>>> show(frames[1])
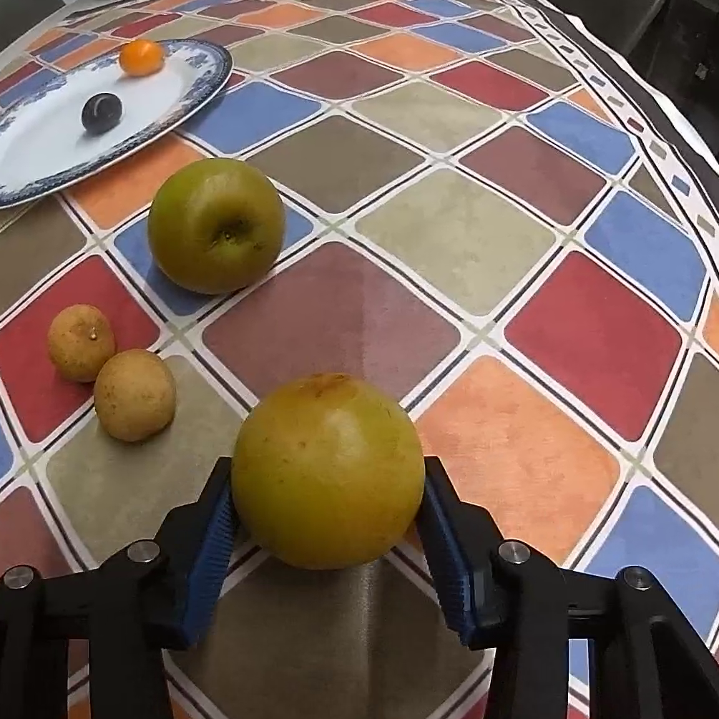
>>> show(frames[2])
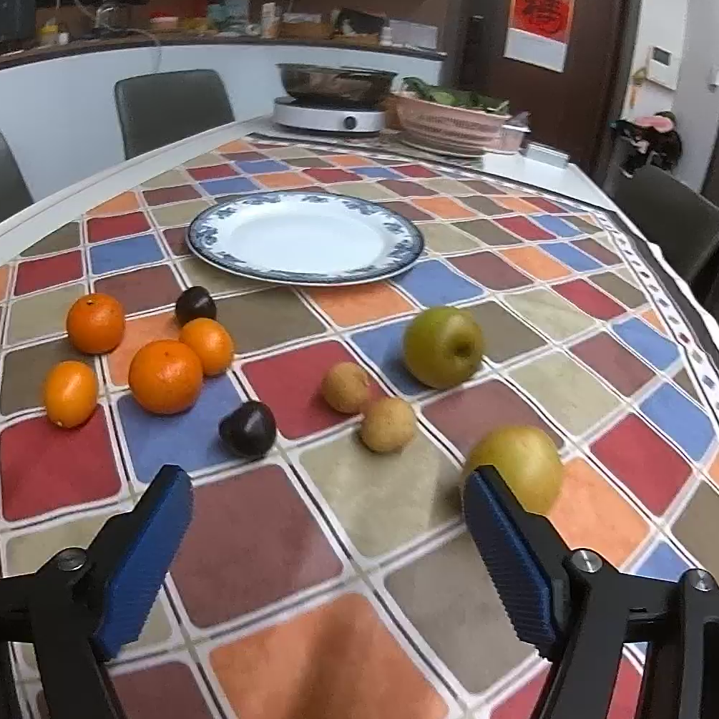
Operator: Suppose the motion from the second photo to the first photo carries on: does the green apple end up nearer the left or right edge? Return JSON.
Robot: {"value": "left"}
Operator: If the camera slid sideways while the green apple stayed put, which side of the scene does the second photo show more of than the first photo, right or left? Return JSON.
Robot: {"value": "left"}
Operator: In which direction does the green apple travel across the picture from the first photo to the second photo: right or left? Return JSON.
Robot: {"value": "right"}
